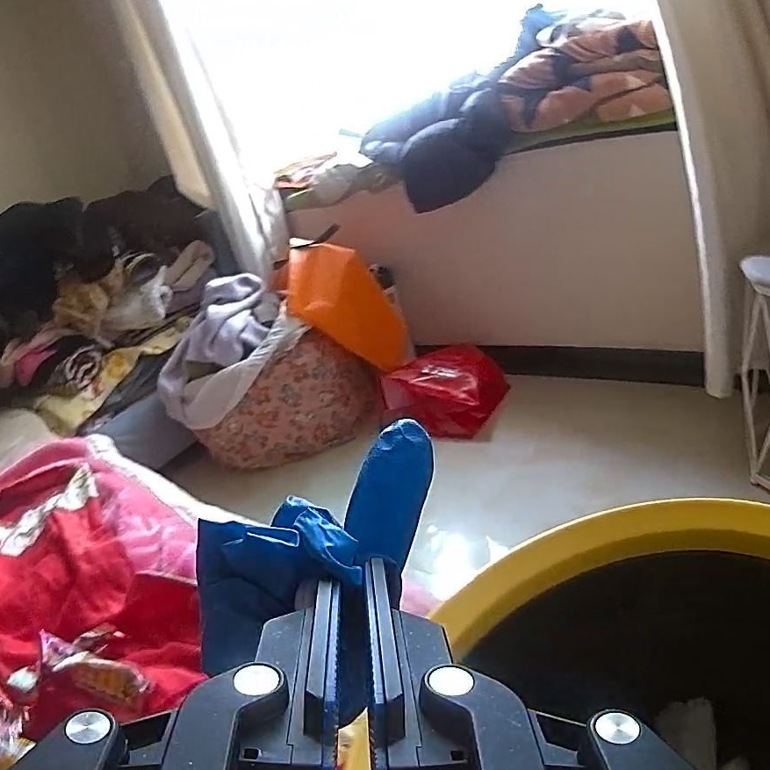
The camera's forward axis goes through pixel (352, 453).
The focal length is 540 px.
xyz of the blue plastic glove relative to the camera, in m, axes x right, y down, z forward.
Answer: [-0.011, 0.028, 0.124]
